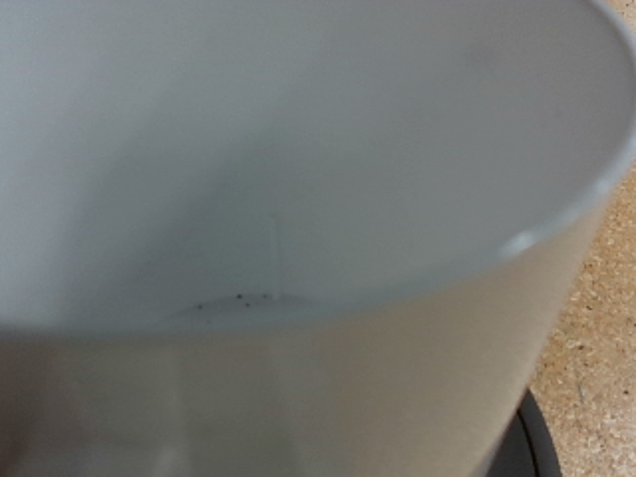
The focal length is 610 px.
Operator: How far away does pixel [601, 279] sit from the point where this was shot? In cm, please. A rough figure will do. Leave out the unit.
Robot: 20
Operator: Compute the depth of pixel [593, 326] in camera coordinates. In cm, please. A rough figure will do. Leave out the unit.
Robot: 18
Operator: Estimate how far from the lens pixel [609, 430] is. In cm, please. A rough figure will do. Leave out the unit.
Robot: 16
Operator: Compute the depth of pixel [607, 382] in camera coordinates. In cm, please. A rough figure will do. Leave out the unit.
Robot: 17
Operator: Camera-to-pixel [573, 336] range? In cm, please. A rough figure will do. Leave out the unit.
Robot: 18
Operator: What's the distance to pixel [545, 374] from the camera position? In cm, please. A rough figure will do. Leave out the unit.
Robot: 17
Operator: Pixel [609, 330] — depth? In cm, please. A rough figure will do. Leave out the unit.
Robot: 18
